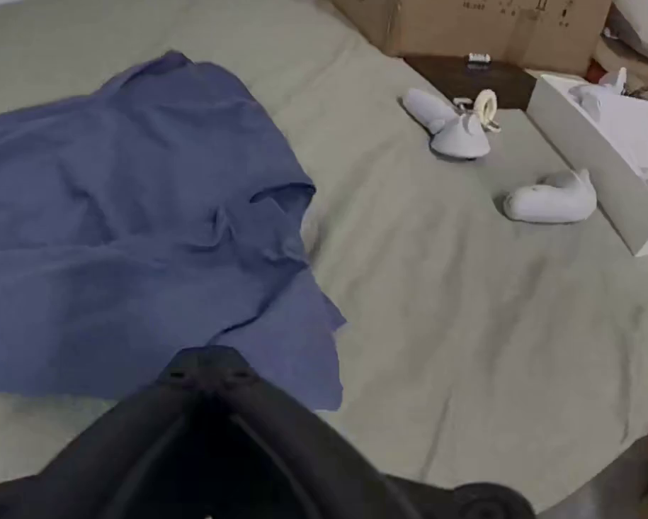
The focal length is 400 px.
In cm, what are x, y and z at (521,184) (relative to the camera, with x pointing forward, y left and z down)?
(43.1, -23.0, -7.3)

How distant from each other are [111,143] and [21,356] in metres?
0.23

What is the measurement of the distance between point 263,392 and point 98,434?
3.8 centimetres

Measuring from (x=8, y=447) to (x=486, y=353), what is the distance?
32.5 centimetres

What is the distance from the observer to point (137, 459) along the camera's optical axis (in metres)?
0.07

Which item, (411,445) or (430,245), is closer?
(411,445)

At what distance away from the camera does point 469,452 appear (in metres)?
0.24

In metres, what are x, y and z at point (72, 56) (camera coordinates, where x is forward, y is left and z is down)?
(0.487, 0.387, -0.318)

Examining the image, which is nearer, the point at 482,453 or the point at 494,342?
the point at 482,453

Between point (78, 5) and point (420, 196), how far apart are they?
34.13 inches

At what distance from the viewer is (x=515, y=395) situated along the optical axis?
27.0cm

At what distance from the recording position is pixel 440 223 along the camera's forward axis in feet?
1.20

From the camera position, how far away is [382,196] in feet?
1.23

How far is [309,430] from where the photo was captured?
0.266 feet

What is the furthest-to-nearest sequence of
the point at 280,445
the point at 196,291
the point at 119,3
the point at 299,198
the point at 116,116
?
1. the point at 119,3
2. the point at 116,116
3. the point at 299,198
4. the point at 196,291
5. the point at 280,445

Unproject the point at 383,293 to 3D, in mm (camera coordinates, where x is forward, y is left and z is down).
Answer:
(309, -46, 26)

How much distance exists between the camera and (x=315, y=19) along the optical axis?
0.68 metres

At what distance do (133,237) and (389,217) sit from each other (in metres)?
0.22

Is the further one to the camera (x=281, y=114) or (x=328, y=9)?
(x=328, y=9)

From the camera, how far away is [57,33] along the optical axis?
54.7 centimetres

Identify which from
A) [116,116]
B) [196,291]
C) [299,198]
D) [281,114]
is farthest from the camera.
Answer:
[281,114]

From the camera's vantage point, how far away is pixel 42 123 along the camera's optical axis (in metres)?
0.35

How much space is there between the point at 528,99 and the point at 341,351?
543 mm
